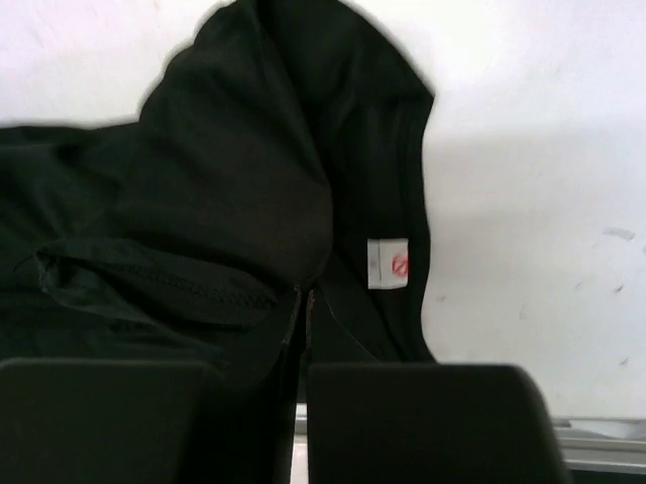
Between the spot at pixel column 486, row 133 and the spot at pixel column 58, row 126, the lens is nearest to the spot at pixel column 486, row 133.
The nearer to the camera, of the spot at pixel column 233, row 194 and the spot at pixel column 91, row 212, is the spot at pixel column 233, row 194.
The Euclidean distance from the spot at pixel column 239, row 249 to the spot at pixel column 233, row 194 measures 2.9 centimeters.
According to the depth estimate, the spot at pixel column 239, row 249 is 20.1 centimeters from the camera.
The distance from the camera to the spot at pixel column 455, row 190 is 21.7 centimeters.
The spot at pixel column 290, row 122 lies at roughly 19.9 centimeters from the camera.
